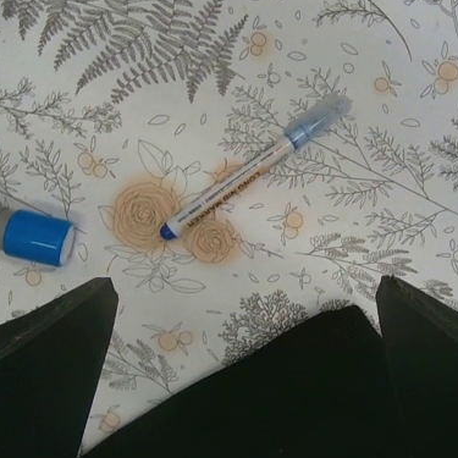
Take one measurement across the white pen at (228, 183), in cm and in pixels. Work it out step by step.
Real span ≈ 13.4 cm
Edges: (161, 233), (345, 98)
Span in pixels = √((345 - 161)² + (233 - 98)²) = 228 px
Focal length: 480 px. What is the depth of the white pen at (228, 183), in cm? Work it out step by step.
Depth = focal length × real span / span in pixels = 480 × 13.4 / 228 = 28.2 cm
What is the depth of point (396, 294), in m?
0.129
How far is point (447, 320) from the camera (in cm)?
10.4
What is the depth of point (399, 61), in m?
0.289
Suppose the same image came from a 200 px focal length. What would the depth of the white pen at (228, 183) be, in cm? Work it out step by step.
Depth = focal length × real span / span in pixels = 200 × 13.4 / 228 = 11.8 cm
